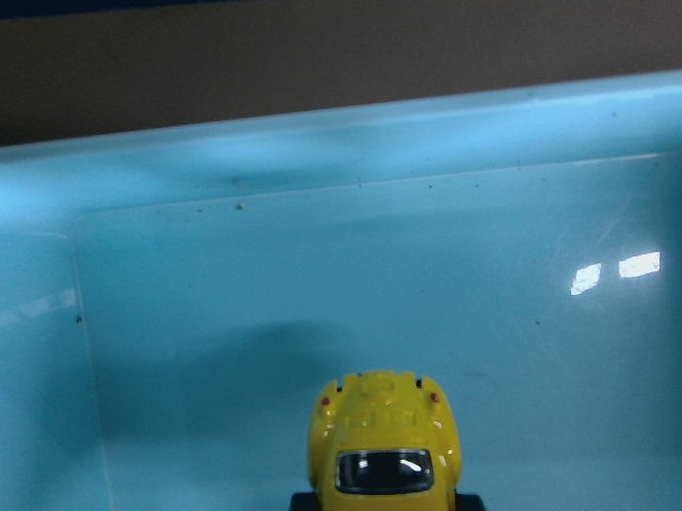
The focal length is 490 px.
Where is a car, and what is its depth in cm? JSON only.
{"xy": [385, 452], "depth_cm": 12.8}
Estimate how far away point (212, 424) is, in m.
0.220
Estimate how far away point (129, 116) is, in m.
0.214
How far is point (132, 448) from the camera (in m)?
0.223
